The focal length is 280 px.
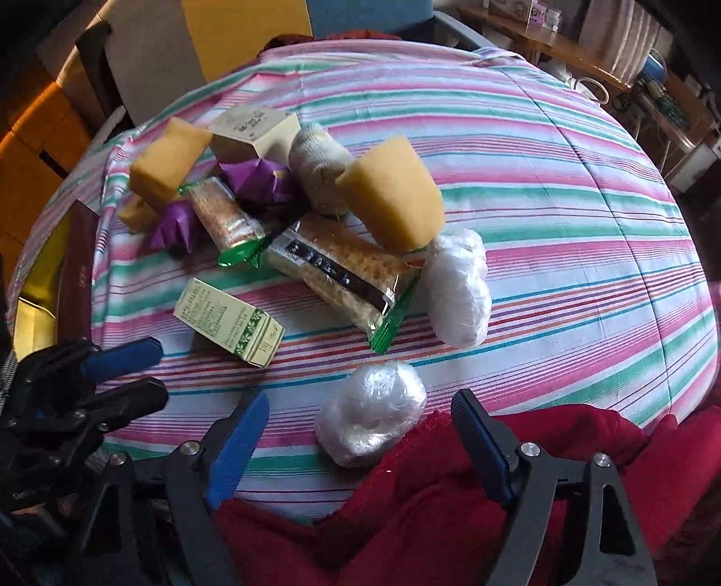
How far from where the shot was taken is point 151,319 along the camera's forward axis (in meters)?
0.193

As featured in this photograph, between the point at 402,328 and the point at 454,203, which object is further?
the point at 454,203

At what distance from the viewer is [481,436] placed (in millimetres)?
83

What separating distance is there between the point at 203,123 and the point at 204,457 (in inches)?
15.41

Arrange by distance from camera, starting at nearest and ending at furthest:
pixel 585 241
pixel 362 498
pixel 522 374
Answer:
pixel 362 498
pixel 522 374
pixel 585 241

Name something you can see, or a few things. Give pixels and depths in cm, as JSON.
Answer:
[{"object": "plastic-wrapped white ball", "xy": [371, 412], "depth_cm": 12.8}, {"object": "beige box", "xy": [254, 133], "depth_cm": 18.4}, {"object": "striped cover", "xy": [563, 203], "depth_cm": 19.7}, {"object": "red cloth", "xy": [450, 505], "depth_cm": 11.1}, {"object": "knitted roll", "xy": [317, 167], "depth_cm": 15.7}]

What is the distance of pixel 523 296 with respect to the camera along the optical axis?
175 millimetres

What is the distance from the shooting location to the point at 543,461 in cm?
6.4

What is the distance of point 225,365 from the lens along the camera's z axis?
6.96 inches

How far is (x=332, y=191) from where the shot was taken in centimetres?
16.6

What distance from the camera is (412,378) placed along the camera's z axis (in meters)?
0.132

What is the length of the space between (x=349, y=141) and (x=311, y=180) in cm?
11.1

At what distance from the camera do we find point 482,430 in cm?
8.4

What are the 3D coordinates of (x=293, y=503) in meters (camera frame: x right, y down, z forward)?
(-0.042, 0.121, 0.146)

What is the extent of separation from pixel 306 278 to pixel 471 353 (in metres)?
0.114

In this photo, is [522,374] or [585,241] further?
[585,241]

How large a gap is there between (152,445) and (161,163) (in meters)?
0.234

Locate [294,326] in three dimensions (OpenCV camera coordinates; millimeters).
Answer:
(-43, 7, 182)
